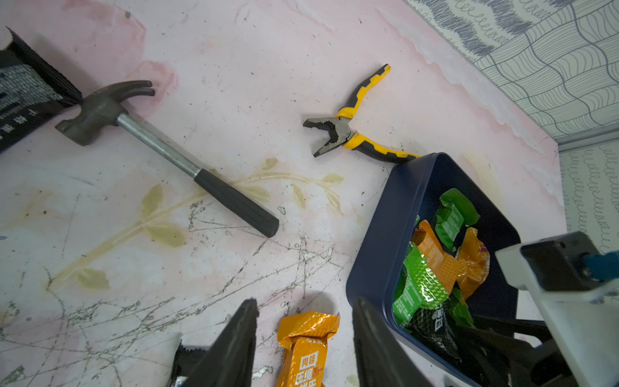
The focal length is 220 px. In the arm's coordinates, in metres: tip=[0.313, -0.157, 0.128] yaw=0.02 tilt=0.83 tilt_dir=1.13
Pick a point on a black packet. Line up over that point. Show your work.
Black packet: at (56, 94)
Where the gripper would land: (251, 279)
Offset right in the image ~ -0.137 m
Offset up in the image ~ 0.117 m
Image right, in the arm's axes = (cos(yaw), sin(yaw)) = (cos(0.02), sin(0.02)) = (1.000, 0.020)
Image up, in the arm's axes = (-sin(yaw), cos(yaw)) = (-0.020, 1.000)
Move = offset right * image right + offset up * image up = -0.137 * (1.000, 0.020) + 0.117 * (-0.020, 1.000) = (-0.139, 0.114) m
Target = tip + move = (0.313, -0.157) + (-0.139, 0.114) = (0.174, -0.043) m
Length of the move = sqrt((-0.139)**2 + 0.114**2) = 0.180 m
Lined up to begin with (within 0.02 m)? 0.180 >= 0.02, so no
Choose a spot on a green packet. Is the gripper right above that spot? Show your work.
Green packet: at (420, 291)
Where the gripper would land: (251, 279)
Offset right in the image ~ 0.154 m
Offset up in the image ~ -0.013 m
Image right, in the arm's axes = (cos(yaw), sin(yaw)) = (cos(0.02), sin(0.02)) = (1.000, 0.020)
Image up, in the arm's axes = (-sin(yaw), cos(yaw)) = (-0.020, 1.000)
Move = offset right * image right + offset up * image up = 0.154 * (1.000, 0.020) + (-0.013) * (-0.020, 1.000) = (0.154, -0.010) m
Target = tip + move = (0.313, -0.157) + (0.154, -0.010) = (0.467, -0.167) m
Length of the move = sqrt(0.154**2 + (-0.010)**2) = 0.154 m
Lined up (within 0.02 m)? 0.154 >= 0.02, so no
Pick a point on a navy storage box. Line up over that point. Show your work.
Navy storage box: at (420, 179)
Where the gripper would land: (251, 279)
Offset right in the image ~ 0.163 m
Offset up in the image ~ 0.091 m
Image right, in the arm's axes = (cos(yaw), sin(yaw)) = (cos(0.02), sin(0.02)) = (1.000, 0.020)
Image up, in the arm's axes = (-sin(yaw), cos(yaw)) = (-0.020, 1.000)
Move = offset right * image right + offset up * image up = 0.163 * (1.000, 0.020) + 0.091 * (-0.020, 1.000) = (0.161, 0.094) m
Target = tip + move = (0.313, -0.157) + (0.161, 0.094) = (0.474, -0.063) m
Length of the move = sqrt(0.161**2 + 0.094**2) = 0.186 m
Lined up to begin with (within 0.02 m)? 0.186 >= 0.02, so no
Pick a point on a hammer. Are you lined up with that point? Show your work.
Hammer: at (102, 112)
Where the gripper would land: (251, 279)
Offset right in the image ~ -0.115 m
Offset up in the image ~ 0.113 m
Image right, in the arm's axes = (cos(yaw), sin(yaw)) = (cos(0.02), sin(0.02)) = (1.000, 0.020)
Image up, in the arm's axes = (-sin(yaw), cos(yaw)) = (-0.020, 1.000)
Move = offset right * image right + offset up * image up = -0.115 * (1.000, 0.020) + 0.113 * (-0.020, 1.000) = (-0.117, 0.111) m
Target = tip + move = (0.313, -0.157) + (-0.117, 0.111) = (0.196, -0.046) m
Length of the move = sqrt((-0.117)**2 + 0.111**2) = 0.161 m
Lined up (within 0.02 m)? 0.161 >= 0.02, so no
